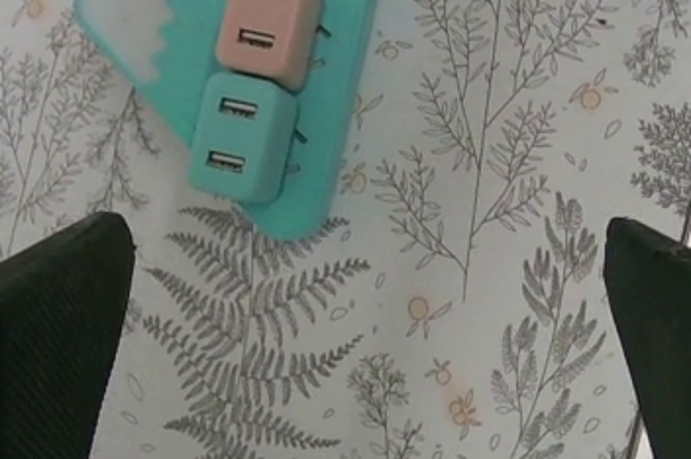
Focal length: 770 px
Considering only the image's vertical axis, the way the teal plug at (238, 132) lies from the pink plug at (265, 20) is down.
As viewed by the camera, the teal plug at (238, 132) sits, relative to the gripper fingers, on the left.
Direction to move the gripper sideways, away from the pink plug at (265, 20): right.
